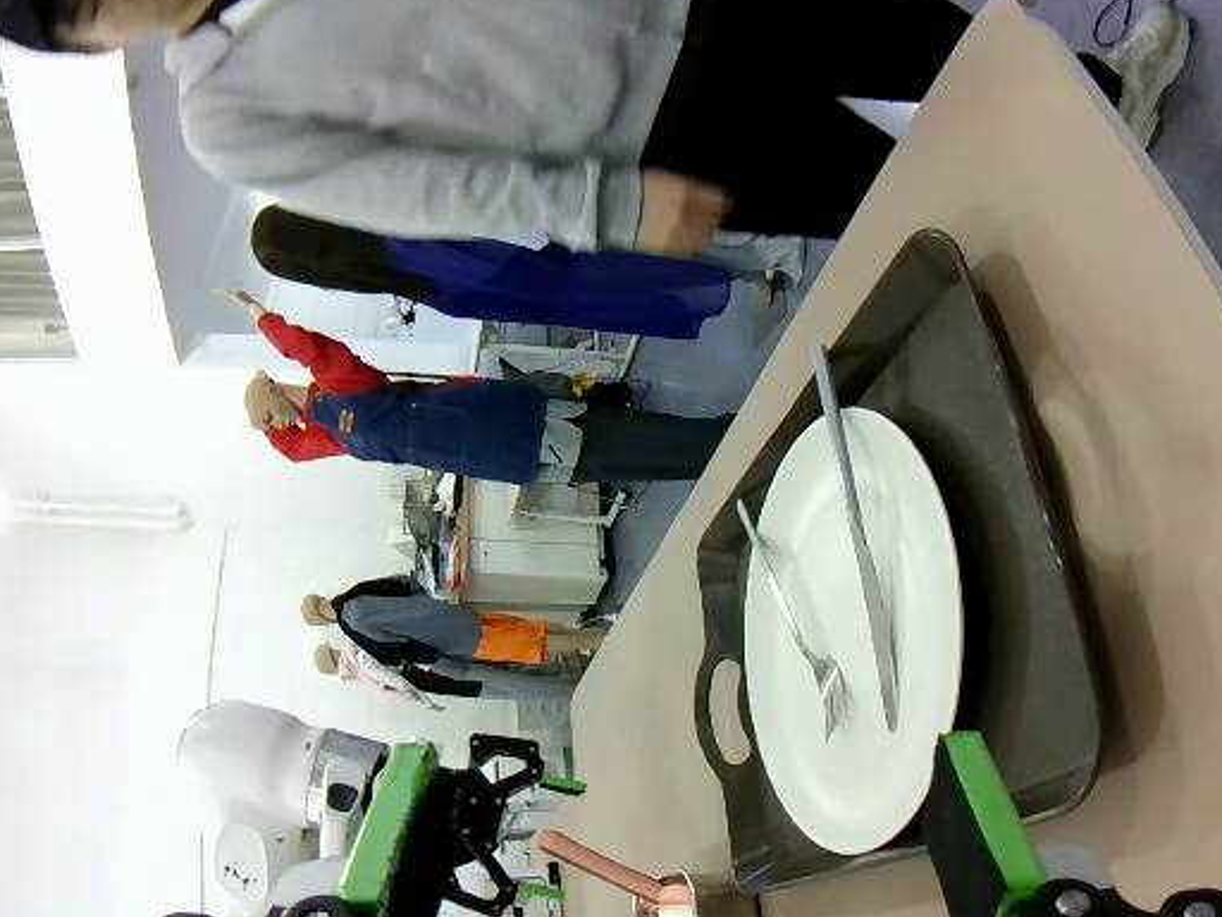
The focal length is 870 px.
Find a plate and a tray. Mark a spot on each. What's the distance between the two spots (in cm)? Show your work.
Plate: at (858, 626), depth ≈ 49.6 cm
Tray: at (1001, 521), depth ≈ 39.1 cm
Offset across the image ≈ 7.8 cm
Depth offset = 49.6 - 39.1 = 10.5 cm
Total distance = sqrt(offset across the image^2 + depth offset^2) = sqrt(7.8^2 + 10.5^2) = 13.1 cm
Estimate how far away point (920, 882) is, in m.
0.435
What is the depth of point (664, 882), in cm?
66.8
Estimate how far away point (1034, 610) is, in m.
0.364
